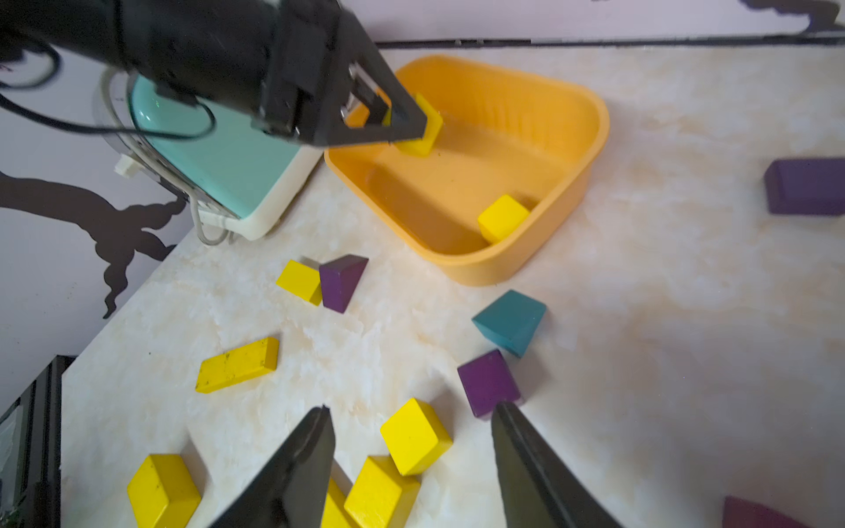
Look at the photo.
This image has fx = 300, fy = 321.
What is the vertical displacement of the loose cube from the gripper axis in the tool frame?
3.5 inches down

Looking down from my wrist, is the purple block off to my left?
no

